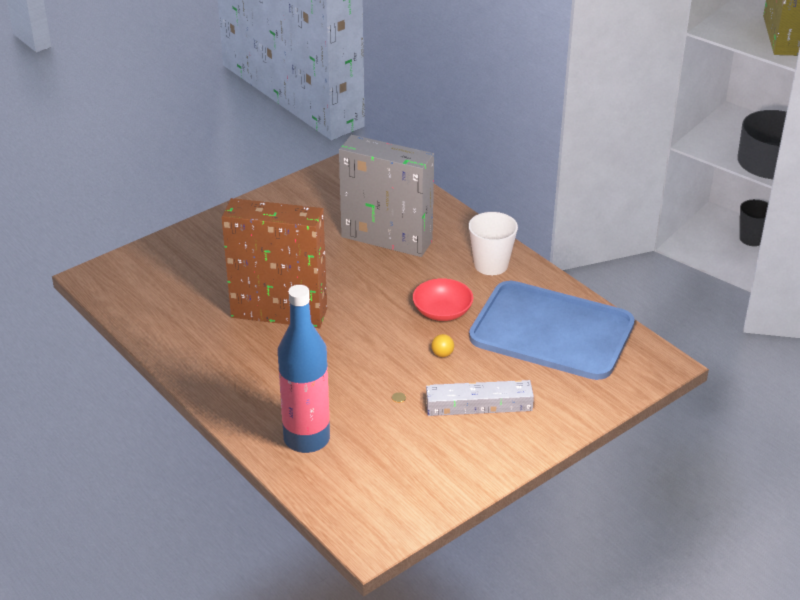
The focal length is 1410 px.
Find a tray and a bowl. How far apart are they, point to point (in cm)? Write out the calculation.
Tray: pixel (552, 329), depth ≈ 250.0 cm
Bowl: pixel (443, 299), depth ≈ 256.4 cm
Difference across the image ≈ 19.8 cm
Depth difference = 256.4 - 250.0 = 6.4 cm
Total distance = √(difference across the image² + depth difference²) = √(19.8² + 6.4²) = 20.8 cm
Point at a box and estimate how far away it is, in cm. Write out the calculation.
Pixel: (479, 398)
Edges: (426, 400), (532, 395)
Size in the image = √((532 - 426)² + (400 - 395)²) = 106 px
Physical size ≈ 17.5 cm
Distance = focal length · physical size / size in the image = 1410 · 17.5 / 106 = 232.8 cm
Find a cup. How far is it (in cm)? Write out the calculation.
Pixel: (492, 241)
Edges: (493, 212), (493, 274)
Size in the image = 274 - 212 = 62 px
Physical size ≈ 11.7 cm
Distance = focal length · physical size / size in the image = 1410 · 11.7 / 62 = 266.1 cm
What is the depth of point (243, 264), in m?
2.446
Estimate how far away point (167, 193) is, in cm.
393.8
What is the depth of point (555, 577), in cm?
286.6
